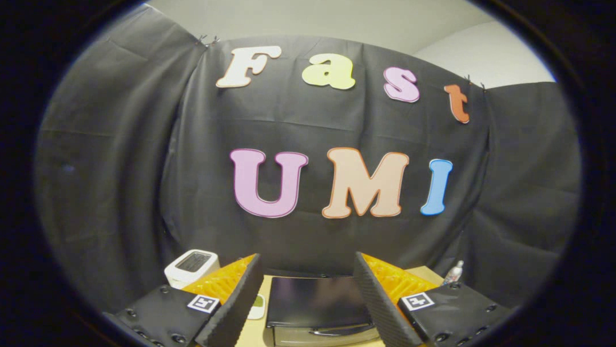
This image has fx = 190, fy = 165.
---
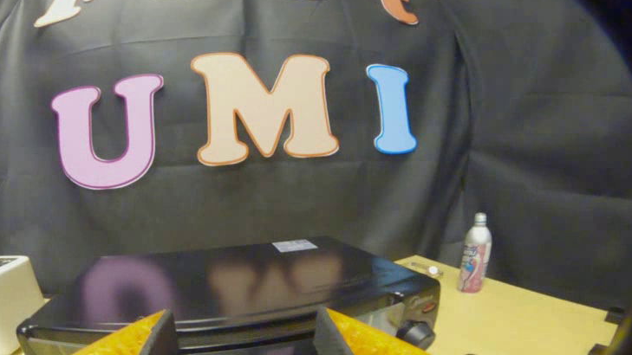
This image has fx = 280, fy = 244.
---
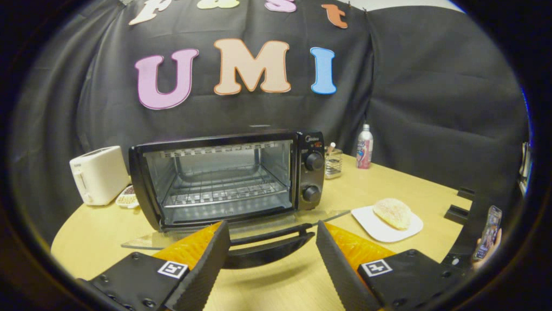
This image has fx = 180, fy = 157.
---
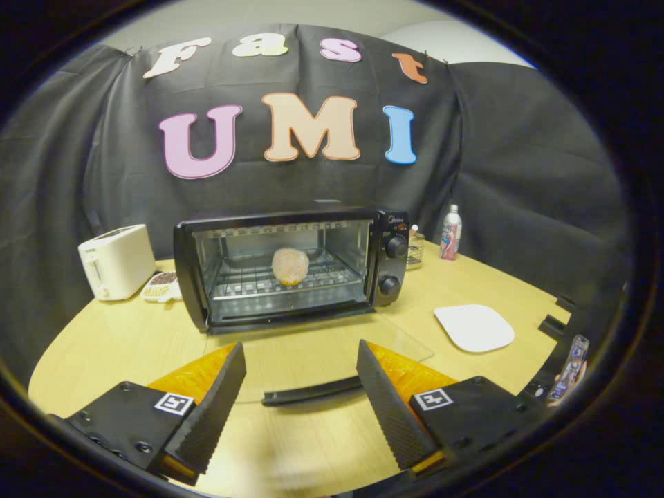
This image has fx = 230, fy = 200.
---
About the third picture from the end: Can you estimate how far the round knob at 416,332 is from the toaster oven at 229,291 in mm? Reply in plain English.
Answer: About 161 mm, straight-line.
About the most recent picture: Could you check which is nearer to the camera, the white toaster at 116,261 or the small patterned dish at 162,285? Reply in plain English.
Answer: The white toaster is nearer the lens.
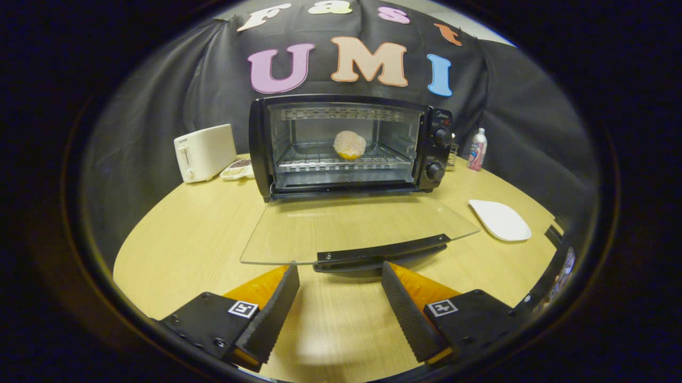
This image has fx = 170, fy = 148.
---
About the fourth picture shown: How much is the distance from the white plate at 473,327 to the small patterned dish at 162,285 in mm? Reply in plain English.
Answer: Roughly 635 mm in a straight line.
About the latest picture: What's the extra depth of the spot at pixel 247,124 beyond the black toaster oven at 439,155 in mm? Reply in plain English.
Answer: Roughly 333 mm farther from the camera.
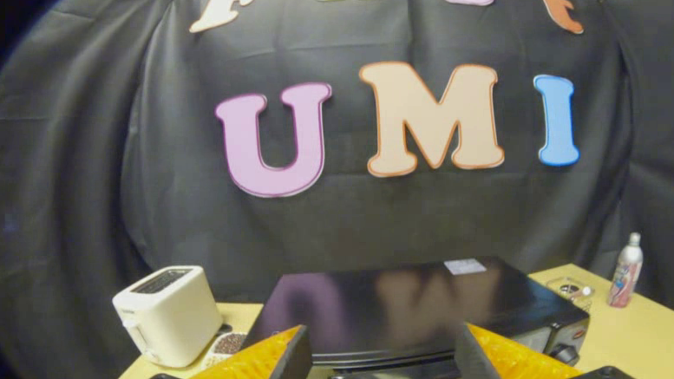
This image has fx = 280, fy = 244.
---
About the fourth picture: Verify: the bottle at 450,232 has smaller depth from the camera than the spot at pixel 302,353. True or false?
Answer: False
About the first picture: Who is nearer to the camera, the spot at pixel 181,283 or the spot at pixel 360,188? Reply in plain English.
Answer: The nearer one is the spot at pixel 181,283.
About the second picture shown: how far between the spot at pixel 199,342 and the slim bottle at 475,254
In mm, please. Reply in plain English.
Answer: ~575 mm
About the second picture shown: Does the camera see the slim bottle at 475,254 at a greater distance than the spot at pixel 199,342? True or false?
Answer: True
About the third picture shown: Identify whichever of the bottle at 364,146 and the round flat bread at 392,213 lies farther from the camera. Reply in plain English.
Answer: That's the bottle.
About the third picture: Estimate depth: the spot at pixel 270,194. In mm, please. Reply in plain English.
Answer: Looks like 354 mm.
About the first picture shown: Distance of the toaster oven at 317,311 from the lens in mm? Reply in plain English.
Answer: Around 385 mm.
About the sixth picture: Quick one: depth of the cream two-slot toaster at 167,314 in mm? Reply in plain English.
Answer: The camera is 363 mm from the cream two-slot toaster at 167,314.
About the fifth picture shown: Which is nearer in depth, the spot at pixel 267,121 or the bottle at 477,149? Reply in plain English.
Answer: Looks like the spot at pixel 267,121.
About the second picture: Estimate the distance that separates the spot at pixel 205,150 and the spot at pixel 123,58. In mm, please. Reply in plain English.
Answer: Close to 354 mm.
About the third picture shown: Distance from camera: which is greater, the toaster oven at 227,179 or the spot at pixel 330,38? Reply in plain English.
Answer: The spot at pixel 330,38 is further away.
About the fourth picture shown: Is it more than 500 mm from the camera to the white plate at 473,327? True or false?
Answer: False
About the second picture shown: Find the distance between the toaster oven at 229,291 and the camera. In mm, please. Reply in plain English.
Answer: The camera is 196 mm from the toaster oven at 229,291.
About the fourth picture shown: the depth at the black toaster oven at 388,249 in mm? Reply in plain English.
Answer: That's 336 mm.
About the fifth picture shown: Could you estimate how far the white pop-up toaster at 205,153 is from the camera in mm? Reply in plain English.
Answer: The white pop-up toaster at 205,153 sits about 351 mm away.
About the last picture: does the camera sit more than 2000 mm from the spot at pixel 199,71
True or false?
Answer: False
